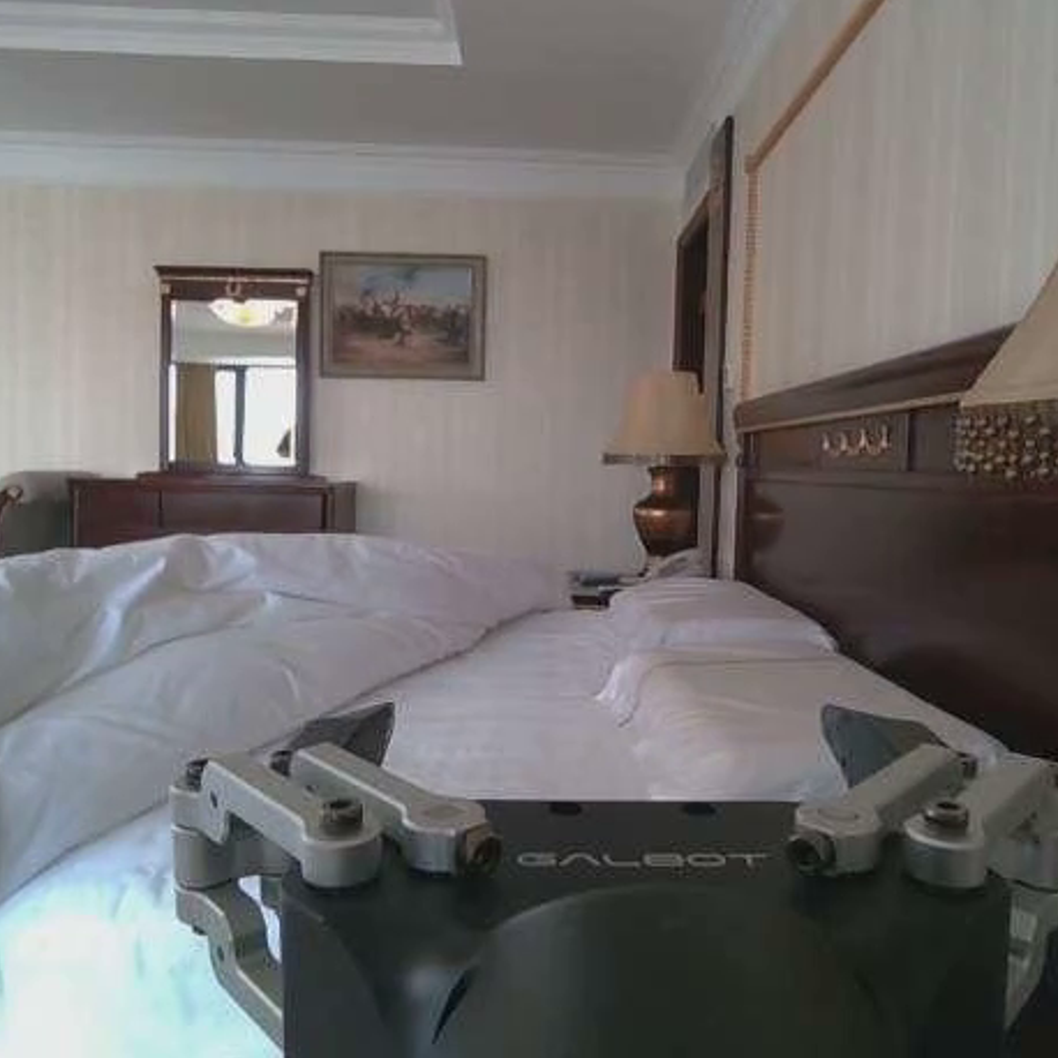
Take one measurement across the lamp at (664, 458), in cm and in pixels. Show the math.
Real size ≈ 55.4 cm
Endpoints: (635, 383), (694, 533)
Size in the image = √((694 − 635)² + (533 − 383)²) = 161 px
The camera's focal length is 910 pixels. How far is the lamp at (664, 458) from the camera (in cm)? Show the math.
Distance = focal length × real size / size in the image = 910 × 55.4 / 161 = 313.1 cm
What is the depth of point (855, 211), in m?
1.889
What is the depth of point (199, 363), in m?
4.258
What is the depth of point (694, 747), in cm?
106.8
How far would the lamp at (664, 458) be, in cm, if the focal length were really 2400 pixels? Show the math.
Distance = focal length × real size / size in the image = 2400 × 55.4 / 161 = 825.8 cm
